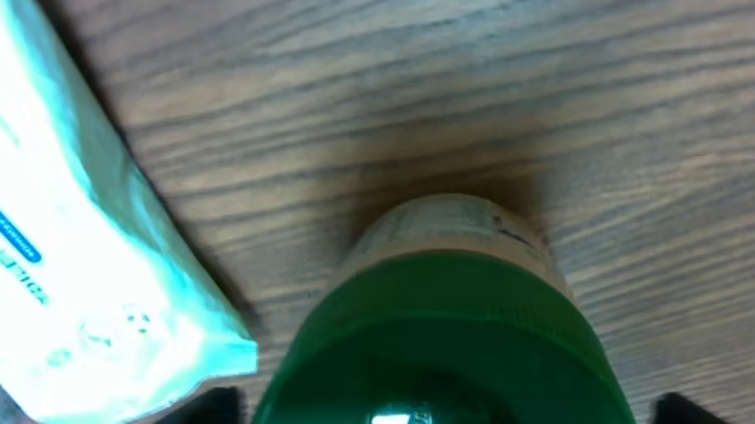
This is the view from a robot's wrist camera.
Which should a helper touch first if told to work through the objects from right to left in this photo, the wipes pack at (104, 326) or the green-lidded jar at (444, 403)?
the green-lidded jar
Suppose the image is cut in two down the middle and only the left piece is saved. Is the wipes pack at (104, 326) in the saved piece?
yes
